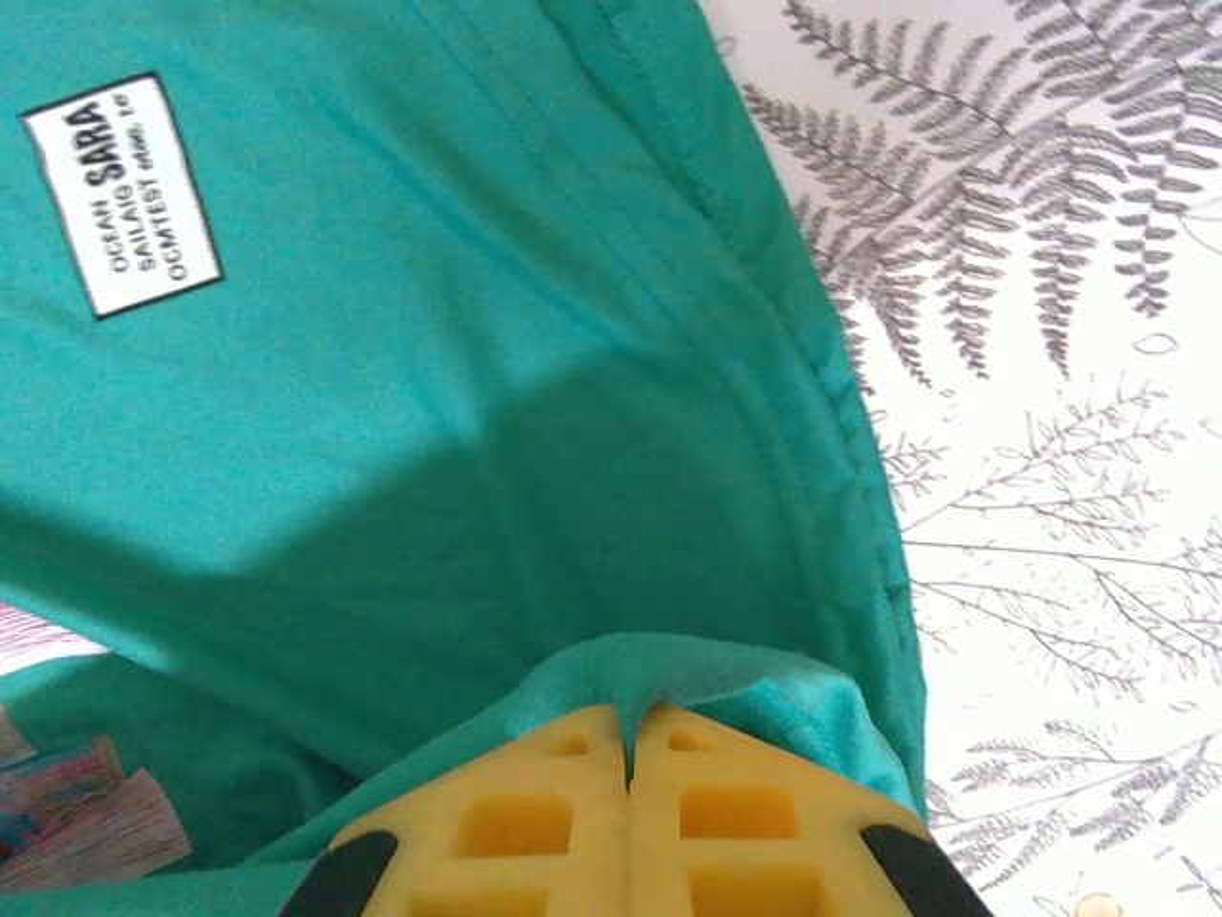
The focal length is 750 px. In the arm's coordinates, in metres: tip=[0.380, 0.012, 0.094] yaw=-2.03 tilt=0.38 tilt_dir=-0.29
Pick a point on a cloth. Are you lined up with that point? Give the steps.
Cloth: at (506, 400)
Going straight down, the gripper lands at: (643, 591)
Offset right in the image: about -0.031 m
Offset up in the image: about 0.044 m
Image right, in the arm's axes = (cos(yaw), sin(yaw)) = (cos(-2.03), sin(-2.03)) = (-0.443, -0.896)
Image up, in the arm's axes = (-sin(yaw), cos(yaw)) = (0.896, -0.443)
Move = offset right * image right + offset up * image up = -0.031 * (-0.443, -0.896) + 0.044 * (0.896, -0.443) = (0.053, 0.008) m
New position = tip + move = (0.380, 0.012) + (0.053, 0.008) = (0.433, 0.020) m
Length of the move = sqrt(0.053^2 + 0.008^2) = 0.054 m
Lined up (within 0.02 m)? 0.054 >= 0.02, so no
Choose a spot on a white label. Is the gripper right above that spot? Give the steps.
White label: at (117, 167)
Going straight down, the gripper lands at: (643, 591)
Offset right in the image: about -0.119 m
Offset up in the image: about 0.099 m
Image right, in the arm's axes = (cos(yaw), sin(yaw)) = (cos(-2.03), sin(-2.03)) = (-0.443, -0.896)
Image up, in the arm's axes = (-sin(yaw), cos(yaw)) = (0.896, -0.443)
Move = offset right * image right + offset up * image up = -0.119 * (-0.443, -0.896) + 0.099 * (0.896, -0.443) = (0.141, 0.063) m
New position = tip + move = (0.380, 0.012) + (0.141, 0.063) = (0.521, 0.075) m
Length of the move = sqrt(0.141^2 + 0.063^2) = 0.154 m
Lined up (within 0.02 m)? 0.154 >= 0.02, so no
